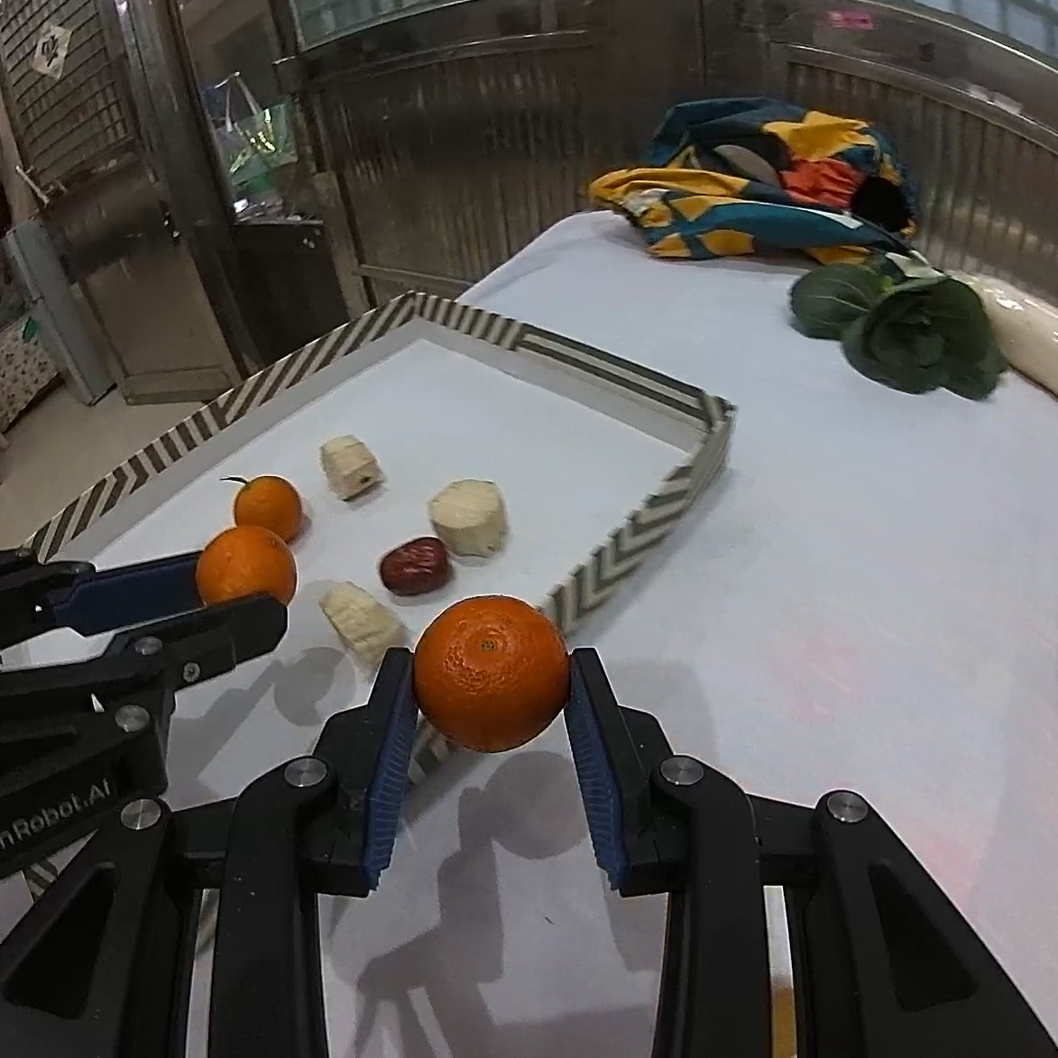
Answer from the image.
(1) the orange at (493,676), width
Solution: 0.032 metres
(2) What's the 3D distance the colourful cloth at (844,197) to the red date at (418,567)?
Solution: 0.507 metres
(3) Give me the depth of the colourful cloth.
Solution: 0.365 metres
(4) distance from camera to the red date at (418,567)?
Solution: 0.205 metres
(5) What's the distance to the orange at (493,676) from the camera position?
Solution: 0.106 metres
